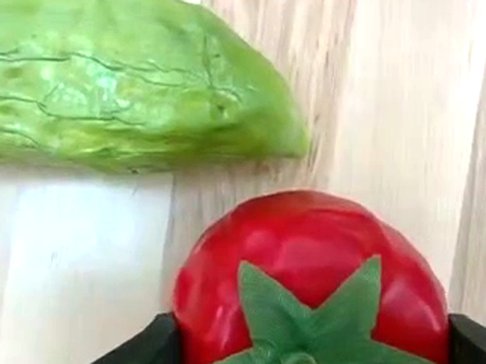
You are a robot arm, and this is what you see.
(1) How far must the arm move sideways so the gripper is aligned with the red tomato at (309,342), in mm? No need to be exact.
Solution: 3 millimeters to the left
